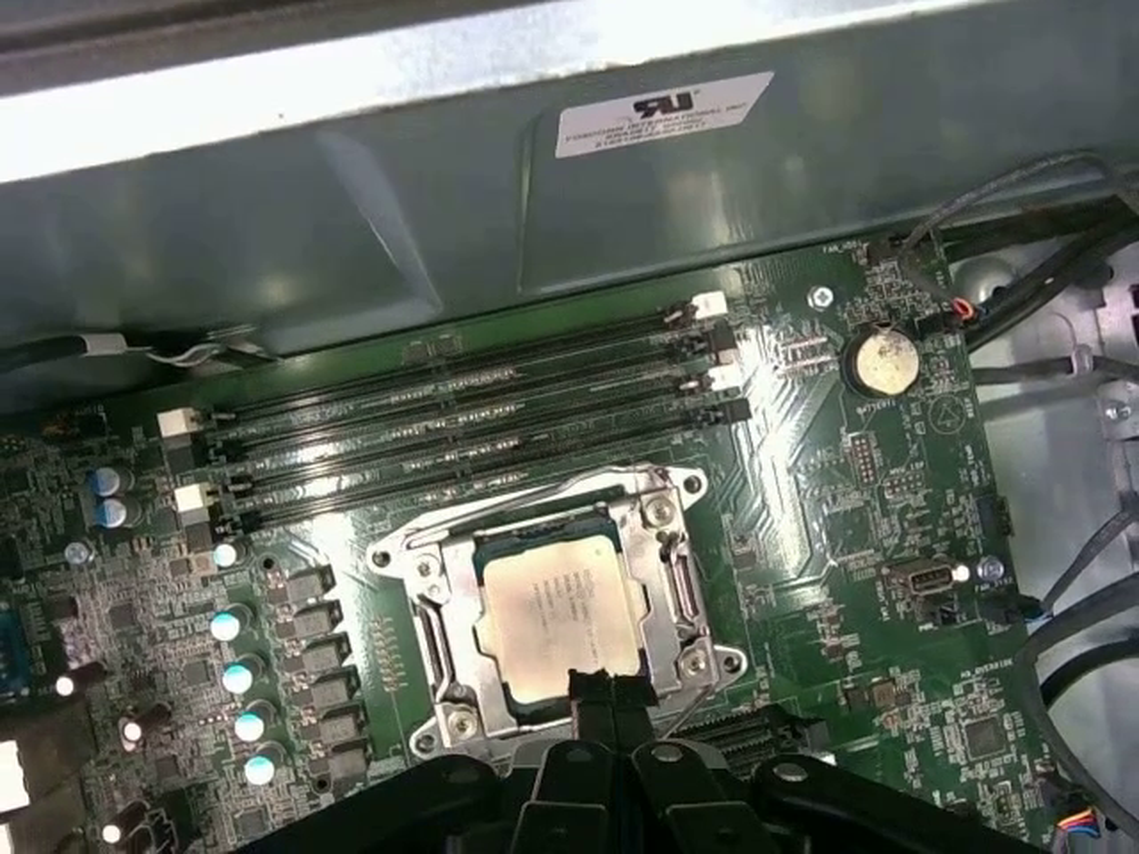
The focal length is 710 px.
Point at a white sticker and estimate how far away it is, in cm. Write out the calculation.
Location: (662, 114)
Opposite edges: (559, 134), (758, 96)
Span in the image = √((758 − 559)² + (134 − 96)²) = 203 px
Real span ≈ 3.0 cm
Depth = focal length × real span ÷ span in the image = 710 × 3.0 ÷ 203 = 10.5 cm
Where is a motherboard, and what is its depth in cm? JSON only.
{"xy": [294, 579], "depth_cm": 20.0}
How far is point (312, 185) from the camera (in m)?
0.10
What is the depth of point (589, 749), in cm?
11.4
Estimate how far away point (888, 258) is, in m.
0.22
